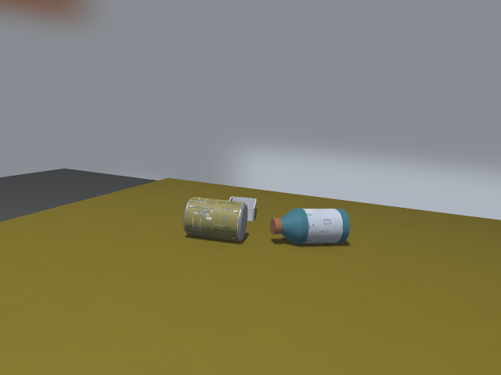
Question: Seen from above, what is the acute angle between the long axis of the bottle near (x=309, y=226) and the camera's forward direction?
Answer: 73°.

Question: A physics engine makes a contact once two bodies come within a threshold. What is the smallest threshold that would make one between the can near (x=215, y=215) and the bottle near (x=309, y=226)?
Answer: 0.047 meters.

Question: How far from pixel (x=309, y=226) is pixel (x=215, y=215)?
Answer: 0.175 meters.

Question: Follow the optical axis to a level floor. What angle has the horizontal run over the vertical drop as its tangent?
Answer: 80°.

